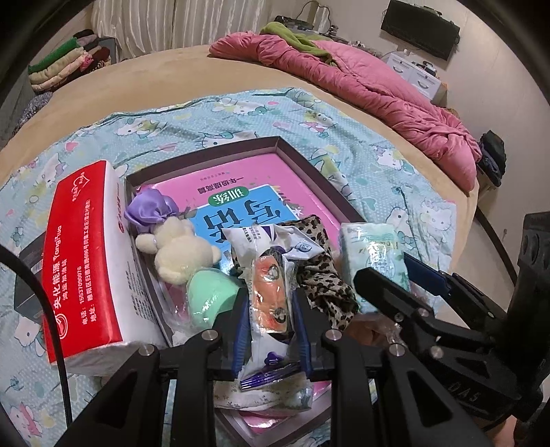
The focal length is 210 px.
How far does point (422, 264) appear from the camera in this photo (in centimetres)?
14.8

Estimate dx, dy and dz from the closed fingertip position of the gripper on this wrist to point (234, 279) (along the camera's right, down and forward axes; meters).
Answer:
(-0.024, -0.010, 0.003)

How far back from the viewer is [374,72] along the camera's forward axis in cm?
58.5

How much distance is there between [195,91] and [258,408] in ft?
2.03

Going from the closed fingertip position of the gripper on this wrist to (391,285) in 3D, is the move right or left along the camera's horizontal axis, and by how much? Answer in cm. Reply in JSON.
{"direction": "right", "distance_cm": 6.9}

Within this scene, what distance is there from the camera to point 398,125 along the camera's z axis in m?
0.50

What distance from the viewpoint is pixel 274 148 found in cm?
30.0

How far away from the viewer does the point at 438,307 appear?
0.727 feet

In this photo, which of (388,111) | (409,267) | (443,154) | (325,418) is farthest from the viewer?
(388,111)

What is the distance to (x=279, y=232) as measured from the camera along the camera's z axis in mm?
130

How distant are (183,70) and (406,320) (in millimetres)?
921

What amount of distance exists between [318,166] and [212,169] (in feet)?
0.52

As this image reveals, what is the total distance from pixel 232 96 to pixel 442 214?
0.54 m

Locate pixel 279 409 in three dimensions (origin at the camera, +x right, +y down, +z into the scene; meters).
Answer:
(0.004, 0.119, 0.115)

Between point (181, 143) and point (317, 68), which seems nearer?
point (181, 143)

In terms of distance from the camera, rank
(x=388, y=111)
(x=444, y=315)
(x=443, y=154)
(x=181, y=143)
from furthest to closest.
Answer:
(x=388, y=111) > (x=443, y=154) > (x=181, y=143) > (x=444, y=315)

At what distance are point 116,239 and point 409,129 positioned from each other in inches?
28.68

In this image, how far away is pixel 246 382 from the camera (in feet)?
0.33

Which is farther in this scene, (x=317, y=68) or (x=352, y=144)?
(x=317, y=68)

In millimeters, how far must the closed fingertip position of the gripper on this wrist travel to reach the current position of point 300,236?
42

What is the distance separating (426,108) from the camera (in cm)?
55.8

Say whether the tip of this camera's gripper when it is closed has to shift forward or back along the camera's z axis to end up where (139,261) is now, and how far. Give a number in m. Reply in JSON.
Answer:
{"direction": "forward", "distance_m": 0.019}

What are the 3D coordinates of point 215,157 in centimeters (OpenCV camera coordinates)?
(-7.7, -11.0, 25.9)

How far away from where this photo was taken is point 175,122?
0.33 meters

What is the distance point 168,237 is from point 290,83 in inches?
27.24

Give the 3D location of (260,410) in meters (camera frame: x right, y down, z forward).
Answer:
(-0.008, 0.112, 0.106)

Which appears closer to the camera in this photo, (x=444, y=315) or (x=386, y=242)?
(x=386, y=242)
